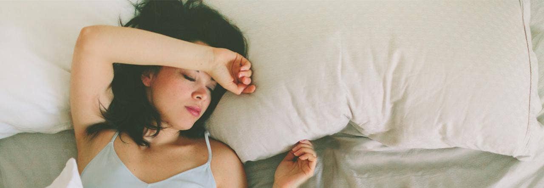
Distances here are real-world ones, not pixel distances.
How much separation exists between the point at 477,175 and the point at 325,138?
0.40m

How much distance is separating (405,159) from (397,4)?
0.42 meters

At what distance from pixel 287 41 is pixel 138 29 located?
0.36 m

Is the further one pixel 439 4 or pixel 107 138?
pixel 107 138

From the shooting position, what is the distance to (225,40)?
935 mm

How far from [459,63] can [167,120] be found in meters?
0.70

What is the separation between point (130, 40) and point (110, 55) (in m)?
0.06

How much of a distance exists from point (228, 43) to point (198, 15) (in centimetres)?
11

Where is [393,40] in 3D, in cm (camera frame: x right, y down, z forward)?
(26, -11, 77)

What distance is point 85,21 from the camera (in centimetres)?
95

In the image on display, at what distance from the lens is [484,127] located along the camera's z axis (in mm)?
780

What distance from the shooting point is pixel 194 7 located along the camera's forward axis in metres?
0.95

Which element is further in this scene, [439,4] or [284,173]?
[284,173]

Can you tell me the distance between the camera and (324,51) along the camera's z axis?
0.79m

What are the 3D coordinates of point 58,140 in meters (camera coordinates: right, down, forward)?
(-0.60, 0.13, 1.02)

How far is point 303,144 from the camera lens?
3.12ft

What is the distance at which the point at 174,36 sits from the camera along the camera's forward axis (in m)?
0.93

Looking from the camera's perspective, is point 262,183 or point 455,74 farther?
point 262,183

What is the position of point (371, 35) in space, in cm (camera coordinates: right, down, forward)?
(21, -12, 78)

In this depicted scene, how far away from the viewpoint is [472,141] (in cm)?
81

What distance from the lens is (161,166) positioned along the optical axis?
947 mm
